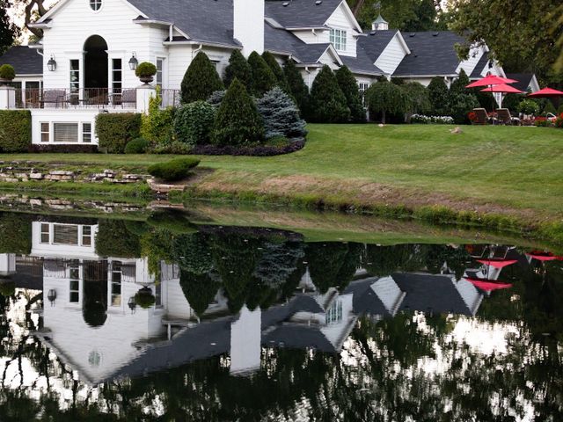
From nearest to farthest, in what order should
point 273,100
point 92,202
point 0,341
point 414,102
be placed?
point 0,341
point 92,202
point 273,100
point 414,102

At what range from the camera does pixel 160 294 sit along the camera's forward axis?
17734mm

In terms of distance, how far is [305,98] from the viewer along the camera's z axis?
46812mm

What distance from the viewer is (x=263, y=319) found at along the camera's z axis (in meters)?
15.5

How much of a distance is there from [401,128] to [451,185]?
41.0ft

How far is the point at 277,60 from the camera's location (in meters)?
47.6

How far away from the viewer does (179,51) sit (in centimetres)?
4300

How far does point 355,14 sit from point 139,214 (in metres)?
41.8

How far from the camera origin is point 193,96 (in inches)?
1630

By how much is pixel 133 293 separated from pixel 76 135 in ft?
84.6

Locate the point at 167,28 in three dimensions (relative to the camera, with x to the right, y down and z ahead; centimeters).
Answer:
(-513, -822, 4291)

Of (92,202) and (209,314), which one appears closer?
(209,314)

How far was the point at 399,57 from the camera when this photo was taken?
57.8 meters

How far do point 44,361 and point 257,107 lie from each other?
91.9 feet

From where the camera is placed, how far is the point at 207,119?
3953 centimetres

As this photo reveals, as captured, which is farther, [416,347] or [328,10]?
[328,10]

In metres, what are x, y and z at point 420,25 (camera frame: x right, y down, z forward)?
(11.40, -15.14, 77.88)

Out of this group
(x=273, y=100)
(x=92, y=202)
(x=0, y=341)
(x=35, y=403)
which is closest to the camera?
(x=35, y=403)

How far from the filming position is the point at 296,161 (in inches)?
1438

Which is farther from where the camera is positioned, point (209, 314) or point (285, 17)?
point (285, 17)

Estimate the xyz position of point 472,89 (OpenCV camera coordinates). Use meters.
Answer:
(10.44, -6.65, 52.00)

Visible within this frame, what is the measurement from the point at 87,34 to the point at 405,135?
1527 cm

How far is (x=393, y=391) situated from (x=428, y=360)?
1539 mm
